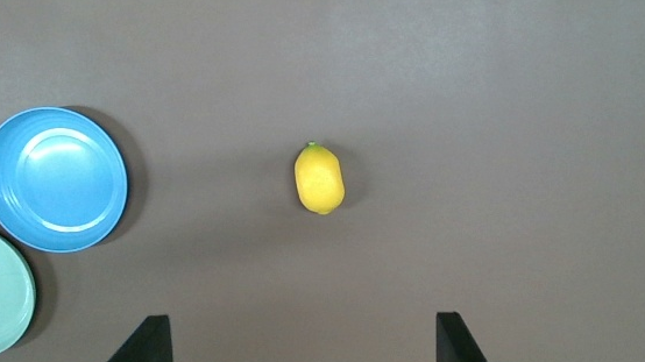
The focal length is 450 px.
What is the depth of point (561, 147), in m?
0.59
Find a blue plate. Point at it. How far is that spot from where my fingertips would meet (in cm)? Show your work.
Where the fingertips would meet: at (304, 319), depth: about 16.4 cm
Blue plate: at (54, 168), depth: about 61.2 cm
Ahead = object depth - fingertip depth = 61.2 - 16.4 = 44.8 cm
Right of the fingertips: about -37.3 cm
Down from the fingertips: about -4.2 cm
Total distance = sqrt(ahead^2 + right^2 + down^2) = sqrt(44.8^2 + (-37.3)^2 + (-4.2)^2) = 58.4 cm
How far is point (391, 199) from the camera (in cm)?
60.8
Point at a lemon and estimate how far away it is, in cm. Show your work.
Location: (320, 185)
Edges: (311, 142), (325, 214)
Apparent span = sqrt((325 - 311)^2 + (214 - 142)^2) = 73 px
True span: about 9.3 cm
Distance from the camera = focal length * true span / apparent span = 450 * 9.3 / 73 = 57.3 cm
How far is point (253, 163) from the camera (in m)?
0.61
